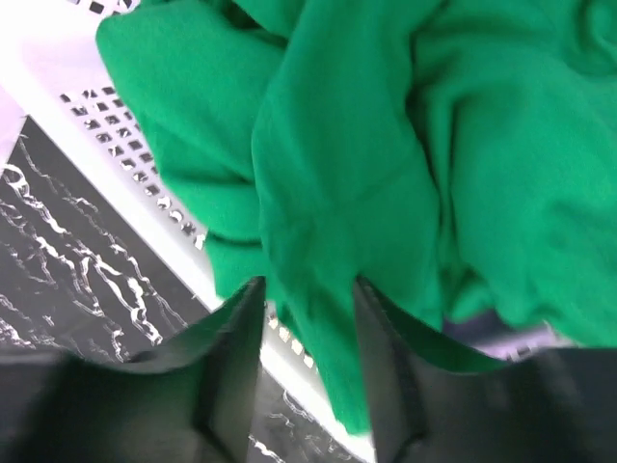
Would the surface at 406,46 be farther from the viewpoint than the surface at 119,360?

No.

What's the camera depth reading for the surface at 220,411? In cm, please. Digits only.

7.3

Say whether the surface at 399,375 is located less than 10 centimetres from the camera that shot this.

Yes.

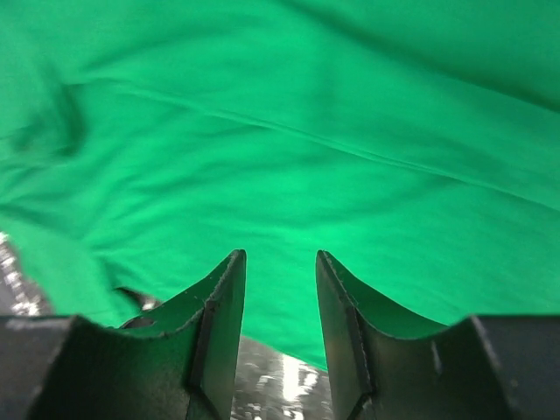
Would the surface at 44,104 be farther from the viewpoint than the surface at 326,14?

Yes.

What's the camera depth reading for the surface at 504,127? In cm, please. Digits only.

17.7

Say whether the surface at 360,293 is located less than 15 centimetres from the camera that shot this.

Yes.

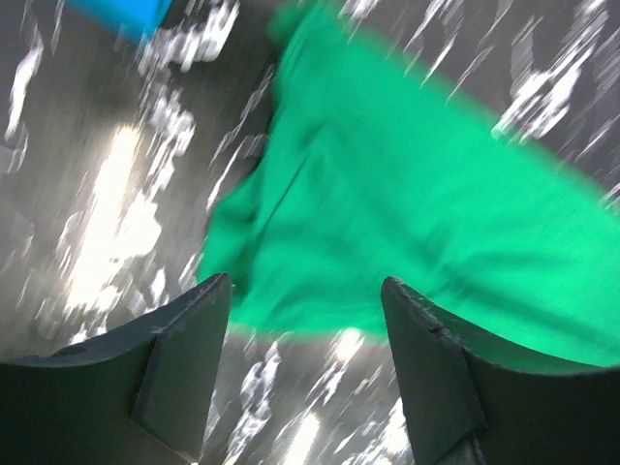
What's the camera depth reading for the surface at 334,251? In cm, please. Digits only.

30.5

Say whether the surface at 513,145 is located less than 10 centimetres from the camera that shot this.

No.

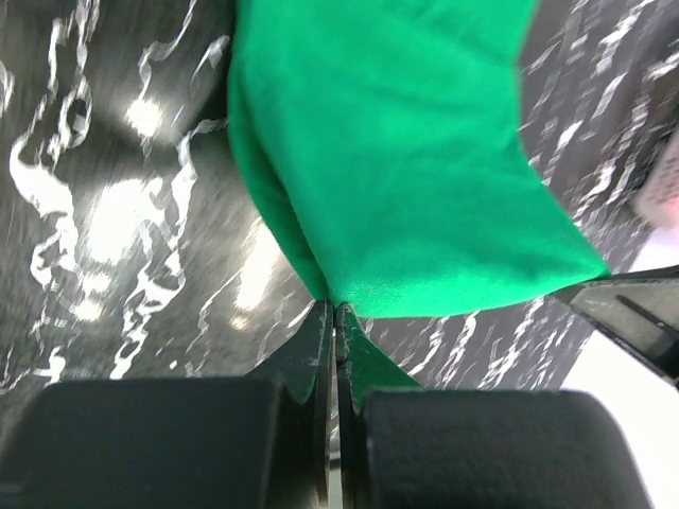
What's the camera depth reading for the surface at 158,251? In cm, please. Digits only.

22.7

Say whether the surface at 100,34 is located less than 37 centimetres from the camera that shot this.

Yes.

